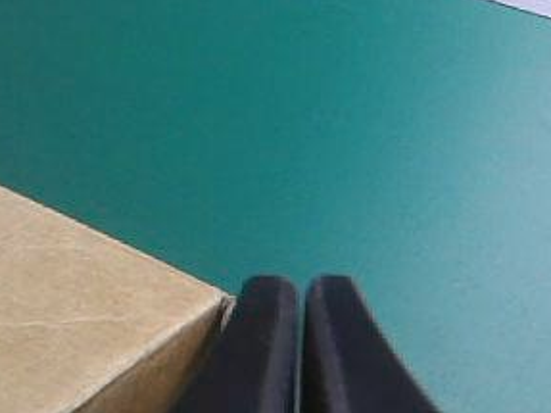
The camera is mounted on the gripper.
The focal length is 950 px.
i need the depth for the spot at pixel [384, 285]
(Unit: m) No need to be exact. Number only. 0.48
the depth at the spot at pixel [457, 164] (m)? No need to be exact. Number only. 0.53
How far from the camera would you say the spot at pixel [215, 48] is (m)? No need to be exact. Number only. 0.60
how far between the spot at pixel [431, 206] and the spot at pixel [475, 16]
(Unit: m) No need to be exact. Number only. 0.18
How far would I have to move to get from the spot at pixel [285, 24] to the spot at pixel [457, 164] in a straight line (m)? No need to be exact. Number only. 0.16
Range to the spot at pixel [475, 16] (m)? No need to be exact. Number only. 0.62
How far into the scene is the spot at pixel [431, 206], counting from the camera (m)? No need to be exact. Number only. 0.51
